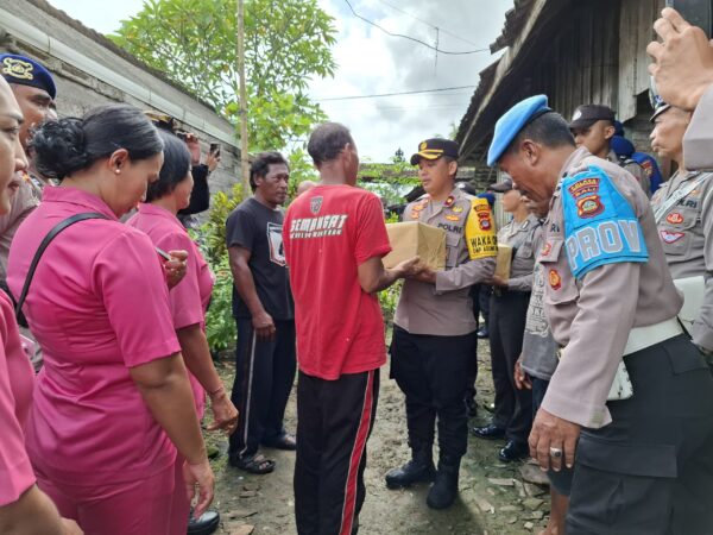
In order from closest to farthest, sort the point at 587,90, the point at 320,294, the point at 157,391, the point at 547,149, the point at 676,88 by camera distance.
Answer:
the point at 676,88 → the point at 157,391 → the point at 547,149 → the point at 320,294 → the point at 587,90

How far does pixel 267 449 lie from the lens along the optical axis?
343cm

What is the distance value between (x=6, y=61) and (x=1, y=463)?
229 centimetres

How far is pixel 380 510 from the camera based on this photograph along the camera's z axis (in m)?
2.72

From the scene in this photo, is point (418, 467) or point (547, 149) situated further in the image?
point (418, 467)

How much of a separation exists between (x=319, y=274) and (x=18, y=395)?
1.37 m

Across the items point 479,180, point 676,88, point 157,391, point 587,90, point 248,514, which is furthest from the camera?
point 479,180

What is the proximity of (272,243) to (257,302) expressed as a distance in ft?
1.49

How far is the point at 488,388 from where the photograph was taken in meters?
4.63

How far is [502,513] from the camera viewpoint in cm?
267

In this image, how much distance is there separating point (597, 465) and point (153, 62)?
60.0ft

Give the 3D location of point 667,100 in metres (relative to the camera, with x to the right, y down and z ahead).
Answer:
(0.75, -0.40, 1.08)

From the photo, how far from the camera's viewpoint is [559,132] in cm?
171

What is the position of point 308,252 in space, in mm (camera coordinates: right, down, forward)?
(-238, -74, 2223)

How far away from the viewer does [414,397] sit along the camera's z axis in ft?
9.64

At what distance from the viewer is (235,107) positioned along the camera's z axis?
28.3 ft

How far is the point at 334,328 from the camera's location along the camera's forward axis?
85.8 inches

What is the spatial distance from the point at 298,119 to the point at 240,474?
673cm

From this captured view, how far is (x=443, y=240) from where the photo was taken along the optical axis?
9.12 ft

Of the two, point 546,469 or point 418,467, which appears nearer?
point 546,469

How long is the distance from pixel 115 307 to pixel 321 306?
3.61 ft

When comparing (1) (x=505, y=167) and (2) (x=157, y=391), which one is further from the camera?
(1) (x=505, y=167)

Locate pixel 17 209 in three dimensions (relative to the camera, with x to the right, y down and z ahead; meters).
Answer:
(-1.39, -0.24, 1.83)
